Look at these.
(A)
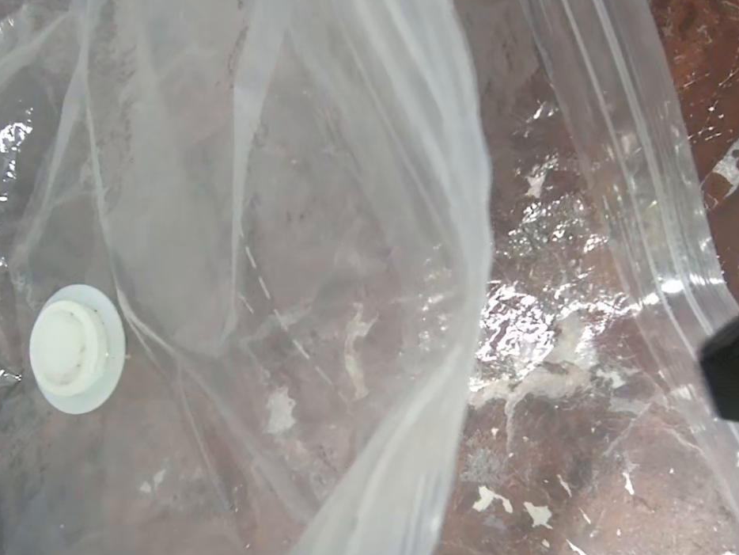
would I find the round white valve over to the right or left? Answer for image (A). left
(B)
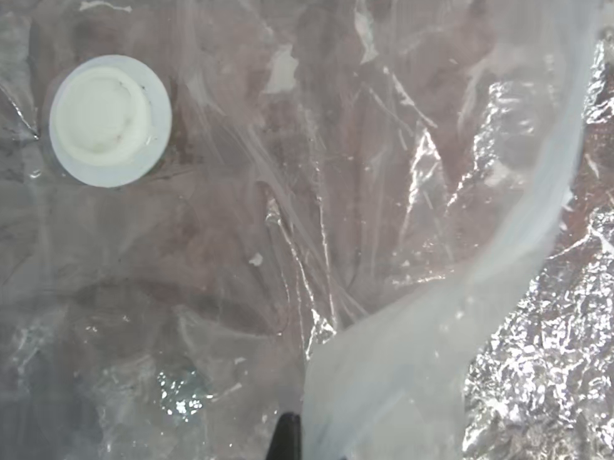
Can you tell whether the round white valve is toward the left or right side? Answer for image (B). left
